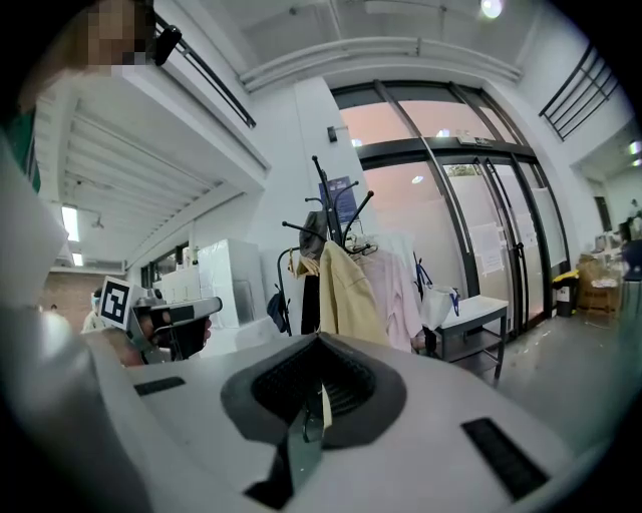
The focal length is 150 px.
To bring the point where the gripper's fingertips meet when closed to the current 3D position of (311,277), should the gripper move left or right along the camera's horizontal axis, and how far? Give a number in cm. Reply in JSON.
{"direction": "left", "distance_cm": 7.1}

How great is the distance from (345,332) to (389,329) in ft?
2.282

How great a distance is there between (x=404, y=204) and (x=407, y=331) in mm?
1297

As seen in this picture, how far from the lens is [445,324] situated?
34.12 inches

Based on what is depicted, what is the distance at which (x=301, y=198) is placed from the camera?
1.416m

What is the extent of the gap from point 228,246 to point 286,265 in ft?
1.722

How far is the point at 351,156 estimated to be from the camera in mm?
1321

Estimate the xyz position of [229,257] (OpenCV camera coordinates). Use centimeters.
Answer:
(-66.7, -0.9, 100.8)

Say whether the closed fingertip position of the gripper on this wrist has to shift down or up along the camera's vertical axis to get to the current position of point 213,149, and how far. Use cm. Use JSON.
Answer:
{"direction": "up", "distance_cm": 88.6}

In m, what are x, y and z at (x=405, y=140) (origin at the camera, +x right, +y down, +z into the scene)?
(1.037, -1.437, 1.431)

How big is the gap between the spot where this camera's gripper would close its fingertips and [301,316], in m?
1.276

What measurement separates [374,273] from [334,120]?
5.844 ft

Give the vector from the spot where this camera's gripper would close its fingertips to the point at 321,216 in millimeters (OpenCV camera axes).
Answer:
(10, -227, 515)

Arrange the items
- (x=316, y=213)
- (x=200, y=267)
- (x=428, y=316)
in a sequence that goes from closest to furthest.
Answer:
(x=316, y=213) < (x=428, y=316) < (x=200, y=267)

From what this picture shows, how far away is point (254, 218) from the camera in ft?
4.997

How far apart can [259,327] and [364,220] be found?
1221mm

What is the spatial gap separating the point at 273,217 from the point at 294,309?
0.913 meters

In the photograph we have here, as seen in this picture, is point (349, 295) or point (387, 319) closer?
point (349, 295)

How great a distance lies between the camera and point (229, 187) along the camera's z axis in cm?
157.2

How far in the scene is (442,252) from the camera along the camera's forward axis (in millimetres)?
1354

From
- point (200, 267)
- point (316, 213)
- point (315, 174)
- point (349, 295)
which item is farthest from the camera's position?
point (315, 174)

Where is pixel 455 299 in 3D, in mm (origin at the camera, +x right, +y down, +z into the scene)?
(917, 278, 809)

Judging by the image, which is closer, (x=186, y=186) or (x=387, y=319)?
(x=387, y=319)

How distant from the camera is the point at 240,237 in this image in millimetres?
1540

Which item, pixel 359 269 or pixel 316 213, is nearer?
pixel 359 269

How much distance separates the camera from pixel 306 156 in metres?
1.452

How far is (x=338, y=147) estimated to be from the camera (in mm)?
1368
